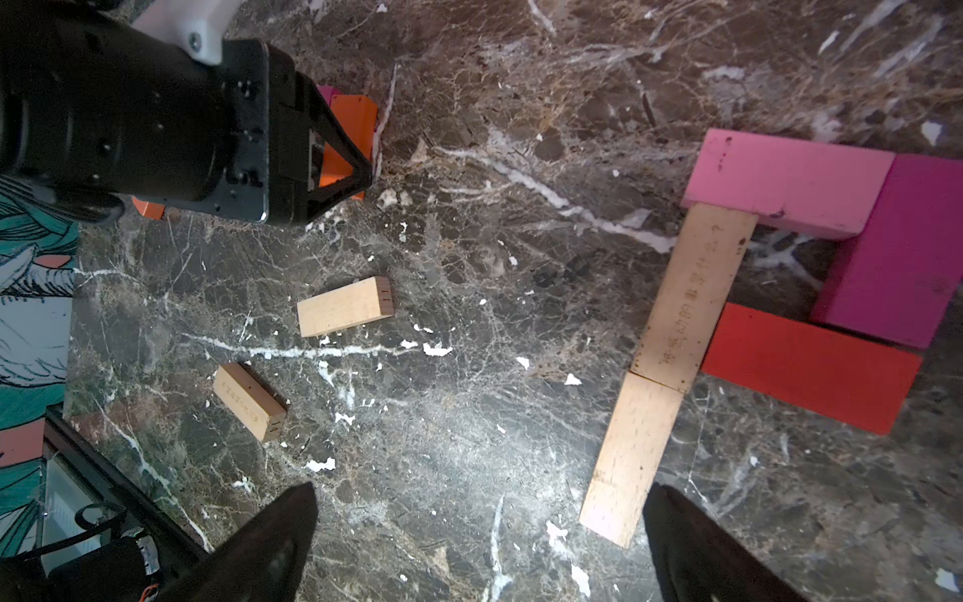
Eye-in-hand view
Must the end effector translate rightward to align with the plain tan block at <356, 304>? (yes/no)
no
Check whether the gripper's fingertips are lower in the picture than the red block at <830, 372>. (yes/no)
yes
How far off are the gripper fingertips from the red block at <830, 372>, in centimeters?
about 14.1 cm
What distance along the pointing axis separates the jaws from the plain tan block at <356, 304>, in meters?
about 0.140 m
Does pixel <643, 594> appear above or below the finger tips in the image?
below
